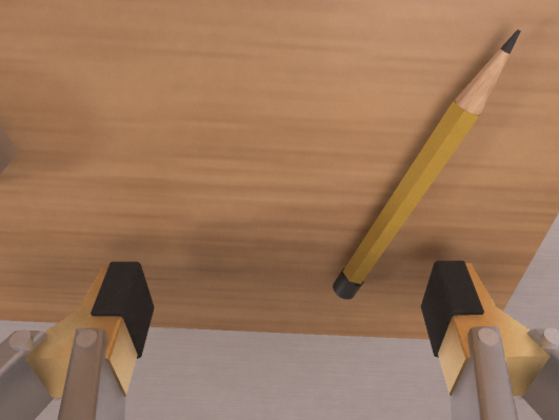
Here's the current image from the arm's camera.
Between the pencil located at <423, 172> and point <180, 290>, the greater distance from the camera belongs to point <180, 290>.
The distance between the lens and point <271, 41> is 9.8 centimetres.
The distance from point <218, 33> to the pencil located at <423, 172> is 5.6 centimetres.
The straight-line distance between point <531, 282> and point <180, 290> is 11.2 centimetres.
